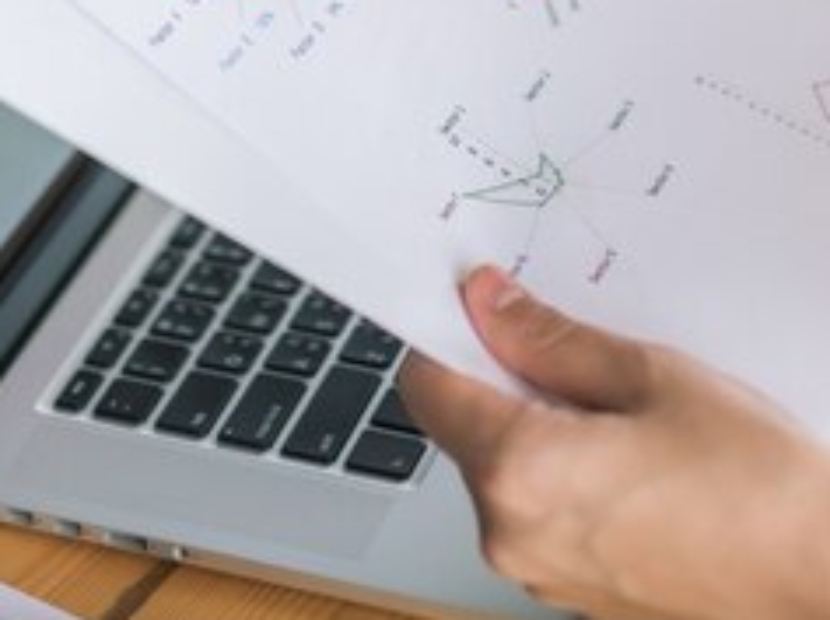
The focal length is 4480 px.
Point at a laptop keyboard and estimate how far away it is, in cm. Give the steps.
Position in the image: (246, 366)
Edge pixels: (106, 320), (418, 429)
Span in the image = √((418 − 106)² + (429 − 320)²) = 330 px
Actual span ≈ 9.2 cm
Depth = focal length × actual span / span in the image = 4480 × 9.2 / 330 = 124.9 cm
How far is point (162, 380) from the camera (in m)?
1.25
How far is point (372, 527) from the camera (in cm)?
120.0
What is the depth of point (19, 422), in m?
1.24
